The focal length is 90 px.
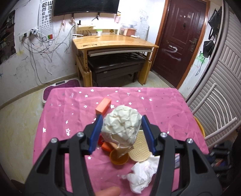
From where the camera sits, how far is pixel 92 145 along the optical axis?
0.231 ft

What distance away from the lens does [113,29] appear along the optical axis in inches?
51.00

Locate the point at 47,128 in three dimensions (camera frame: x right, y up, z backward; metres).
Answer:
(-0.216, -0.096, -0.192)

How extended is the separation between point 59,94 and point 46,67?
4.269 ft

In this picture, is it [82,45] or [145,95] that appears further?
[82,45]

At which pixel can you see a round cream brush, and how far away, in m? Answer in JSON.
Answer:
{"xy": [140, 149], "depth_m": 0.179}

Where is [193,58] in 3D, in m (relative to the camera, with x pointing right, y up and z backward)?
(1.190, 0.599, -1.116)

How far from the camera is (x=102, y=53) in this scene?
2.795ft

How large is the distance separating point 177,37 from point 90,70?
1.612 m

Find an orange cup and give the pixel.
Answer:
(119, 157)

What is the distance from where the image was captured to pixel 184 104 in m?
0.346

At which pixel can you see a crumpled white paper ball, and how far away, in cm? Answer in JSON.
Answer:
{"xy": [122, 125], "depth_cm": 9.8}

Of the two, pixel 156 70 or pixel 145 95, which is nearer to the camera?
pixel 145 95

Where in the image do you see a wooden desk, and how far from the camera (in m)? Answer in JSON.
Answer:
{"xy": [114, 41], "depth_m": 0.965}

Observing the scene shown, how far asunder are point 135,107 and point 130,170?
197 mm

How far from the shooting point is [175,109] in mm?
320

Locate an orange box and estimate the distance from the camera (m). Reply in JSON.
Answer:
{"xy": [103, 105], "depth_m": 0.260}

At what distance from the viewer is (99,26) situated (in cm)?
111.5

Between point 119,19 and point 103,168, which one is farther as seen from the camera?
point 119,19

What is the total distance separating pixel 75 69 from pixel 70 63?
14.5 centimetres

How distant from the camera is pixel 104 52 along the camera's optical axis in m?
0.856

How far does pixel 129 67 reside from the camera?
1.261m

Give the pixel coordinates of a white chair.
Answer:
(211,108)
